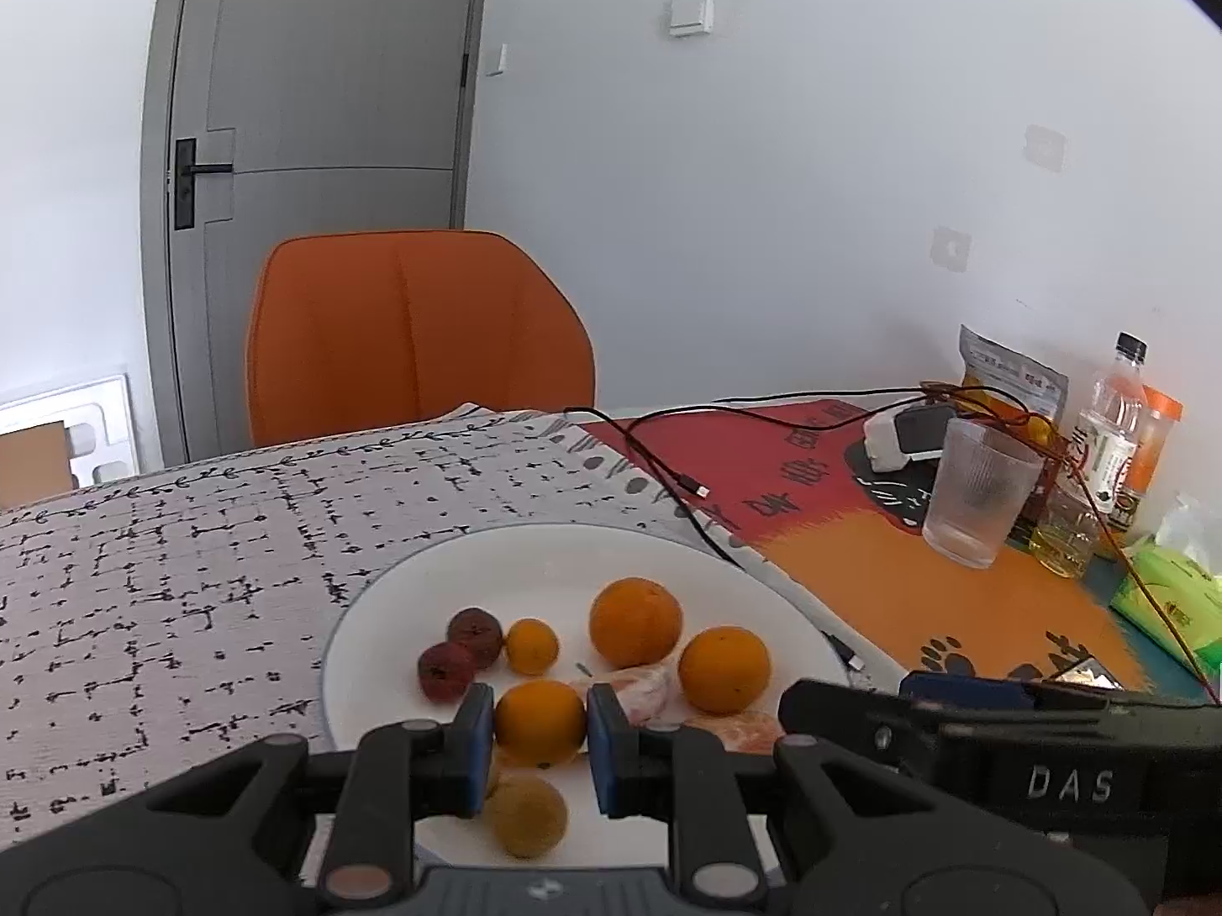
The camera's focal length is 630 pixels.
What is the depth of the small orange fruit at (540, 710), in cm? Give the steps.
Actual span ≈ 1.9 cm
Endpoints: (540, 679), (540, 765)
Span in the image = 765 − 679 = 86 px
Distance = focal length × actual span ÷ span in the image = 630 × 1.9 ÷ 86 = 13.9 cm
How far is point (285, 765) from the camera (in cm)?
8.3
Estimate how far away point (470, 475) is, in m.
0.430
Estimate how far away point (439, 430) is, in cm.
50.3
